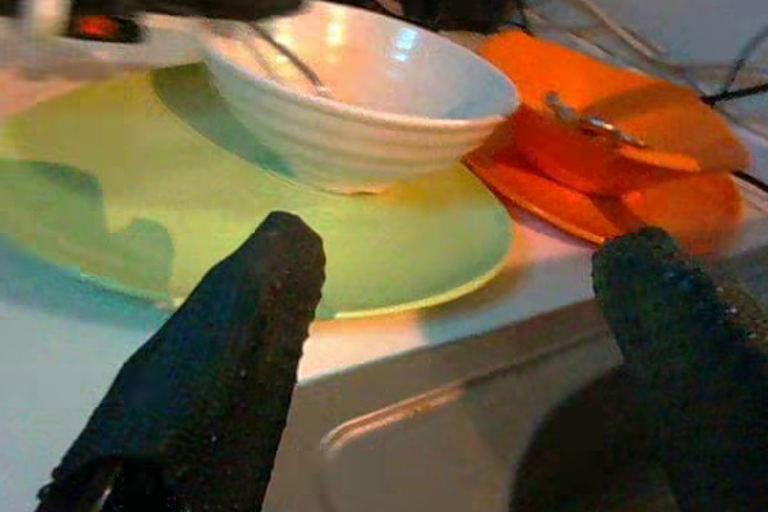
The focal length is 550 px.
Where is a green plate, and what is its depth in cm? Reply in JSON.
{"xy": [131, 180], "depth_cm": 23.9}
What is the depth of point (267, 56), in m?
0.29
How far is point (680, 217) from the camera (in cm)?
34.8
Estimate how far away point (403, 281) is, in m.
0.23
